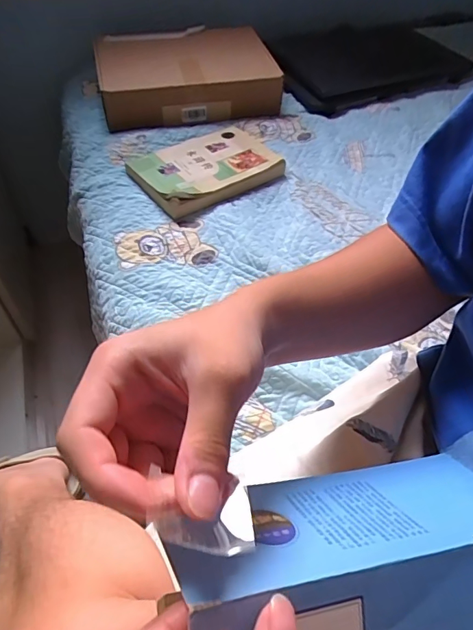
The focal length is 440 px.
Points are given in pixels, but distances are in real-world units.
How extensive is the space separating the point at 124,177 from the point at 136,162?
3.5 cm

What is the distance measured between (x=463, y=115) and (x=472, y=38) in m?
1.194

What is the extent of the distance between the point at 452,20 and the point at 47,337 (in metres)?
1.388

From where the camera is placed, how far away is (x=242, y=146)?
32.32 inches

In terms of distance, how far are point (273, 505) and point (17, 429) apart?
0.922 m

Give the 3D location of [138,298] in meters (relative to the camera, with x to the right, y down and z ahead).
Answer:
(-0.135, -0.023, 0.601)

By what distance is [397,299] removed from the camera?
322mm

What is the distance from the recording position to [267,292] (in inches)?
10.24

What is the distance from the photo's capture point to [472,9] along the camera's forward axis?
1219mm

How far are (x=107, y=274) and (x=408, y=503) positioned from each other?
50.9 cm

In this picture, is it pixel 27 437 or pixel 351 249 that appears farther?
pixel 27 437

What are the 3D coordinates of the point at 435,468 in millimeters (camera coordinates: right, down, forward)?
(141, 109, 308)

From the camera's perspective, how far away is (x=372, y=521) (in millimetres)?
240

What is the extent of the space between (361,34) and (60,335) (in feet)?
3.671

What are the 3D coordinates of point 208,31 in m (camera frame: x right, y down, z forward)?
(-0.065, -0.643, 0.991)

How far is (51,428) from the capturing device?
1.044m

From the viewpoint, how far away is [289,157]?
2.703 ft

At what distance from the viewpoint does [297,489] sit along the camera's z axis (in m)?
0.265

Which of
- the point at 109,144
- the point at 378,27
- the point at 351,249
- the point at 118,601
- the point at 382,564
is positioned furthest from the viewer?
the point at 378,27

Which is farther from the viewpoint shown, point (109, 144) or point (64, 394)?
point (64, 394)

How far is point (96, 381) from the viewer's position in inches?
7.65

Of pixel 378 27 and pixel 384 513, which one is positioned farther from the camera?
pixel 378 27

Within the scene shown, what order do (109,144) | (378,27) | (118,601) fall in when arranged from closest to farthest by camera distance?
1. (118,601)
2. (109,144)
3. (378,27)
